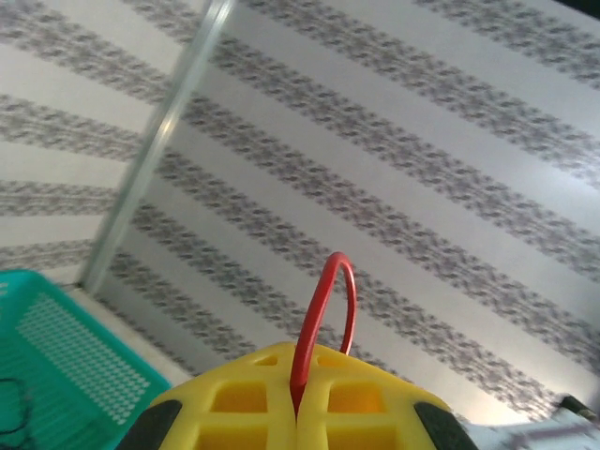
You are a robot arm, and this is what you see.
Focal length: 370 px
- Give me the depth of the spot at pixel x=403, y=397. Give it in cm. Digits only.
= 6.6
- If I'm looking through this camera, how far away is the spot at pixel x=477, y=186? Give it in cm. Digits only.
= 65.9
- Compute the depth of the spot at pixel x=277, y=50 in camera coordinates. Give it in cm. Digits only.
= 73.4
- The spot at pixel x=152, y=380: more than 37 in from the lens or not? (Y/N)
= N
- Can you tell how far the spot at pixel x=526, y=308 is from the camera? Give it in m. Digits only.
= 0.655
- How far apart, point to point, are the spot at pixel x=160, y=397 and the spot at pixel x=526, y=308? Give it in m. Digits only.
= 0.745
